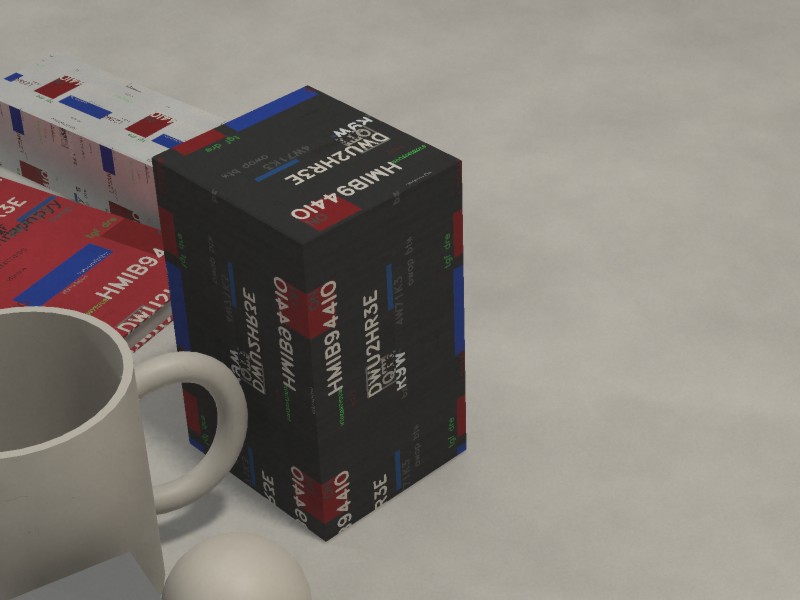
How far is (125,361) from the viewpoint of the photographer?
0.54 m

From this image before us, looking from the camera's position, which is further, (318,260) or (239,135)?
(239,135)

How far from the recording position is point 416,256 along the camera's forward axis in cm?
56.3

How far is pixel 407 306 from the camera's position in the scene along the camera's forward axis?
57.1cm

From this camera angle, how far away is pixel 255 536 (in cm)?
53.4

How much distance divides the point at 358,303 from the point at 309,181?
4.2 cm

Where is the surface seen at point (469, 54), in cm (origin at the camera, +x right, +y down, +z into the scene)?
(3.5, -12.5, 88.6)

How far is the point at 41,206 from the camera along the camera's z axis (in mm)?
757

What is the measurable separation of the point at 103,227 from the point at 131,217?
0.02 m

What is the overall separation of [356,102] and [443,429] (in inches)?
10.88

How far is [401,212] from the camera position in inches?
21.62

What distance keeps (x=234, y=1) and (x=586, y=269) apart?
31.7 centimetres

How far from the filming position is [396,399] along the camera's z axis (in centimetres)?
58.7

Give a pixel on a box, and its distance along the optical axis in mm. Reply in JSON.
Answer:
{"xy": [321, 300], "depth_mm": 539}

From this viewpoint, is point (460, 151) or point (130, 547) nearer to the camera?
point (130, 547)

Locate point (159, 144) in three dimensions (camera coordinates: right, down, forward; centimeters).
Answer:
(-10.3, -6.6, 74.3)

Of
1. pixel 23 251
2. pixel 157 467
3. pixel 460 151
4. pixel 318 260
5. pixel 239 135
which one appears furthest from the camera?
pixel 460 151

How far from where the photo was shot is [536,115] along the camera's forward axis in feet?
2.73
